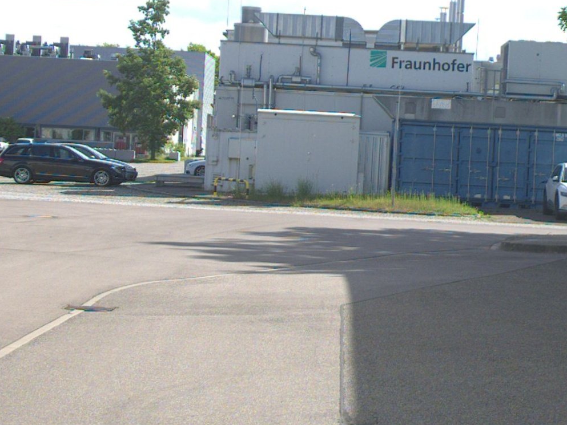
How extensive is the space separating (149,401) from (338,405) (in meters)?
1.16

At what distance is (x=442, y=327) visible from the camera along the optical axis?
17.3 m

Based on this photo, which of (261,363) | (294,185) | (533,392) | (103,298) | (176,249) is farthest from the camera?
(294,185)

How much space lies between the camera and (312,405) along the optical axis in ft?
38.7

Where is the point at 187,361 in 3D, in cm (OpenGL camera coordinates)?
(-70, -108, -1431)

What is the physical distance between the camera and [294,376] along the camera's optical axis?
13.5 m

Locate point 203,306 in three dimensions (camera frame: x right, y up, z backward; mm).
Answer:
(-798, -930, -19525)

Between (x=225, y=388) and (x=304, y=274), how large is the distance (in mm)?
12458

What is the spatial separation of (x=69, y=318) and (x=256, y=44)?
4855 cm

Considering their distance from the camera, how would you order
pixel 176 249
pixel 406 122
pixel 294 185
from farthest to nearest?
pixel 406 122 → pixel 294 185 → pixel 176 249

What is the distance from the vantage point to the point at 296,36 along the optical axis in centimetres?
7205

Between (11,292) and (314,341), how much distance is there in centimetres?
520

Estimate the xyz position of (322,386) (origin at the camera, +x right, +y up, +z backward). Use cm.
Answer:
(25, -113, -1287)

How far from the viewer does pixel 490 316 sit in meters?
18.7

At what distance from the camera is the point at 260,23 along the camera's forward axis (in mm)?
69888

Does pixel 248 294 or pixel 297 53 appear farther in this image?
pixel 297 53

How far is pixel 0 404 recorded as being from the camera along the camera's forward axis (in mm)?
11817

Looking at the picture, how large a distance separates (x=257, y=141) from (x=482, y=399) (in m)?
50.9

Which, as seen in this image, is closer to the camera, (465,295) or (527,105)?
(465,295)

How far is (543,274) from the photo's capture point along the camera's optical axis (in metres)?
25.8

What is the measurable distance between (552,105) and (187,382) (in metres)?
47.3

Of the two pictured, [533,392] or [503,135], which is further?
[503,135]

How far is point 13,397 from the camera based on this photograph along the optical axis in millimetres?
12179
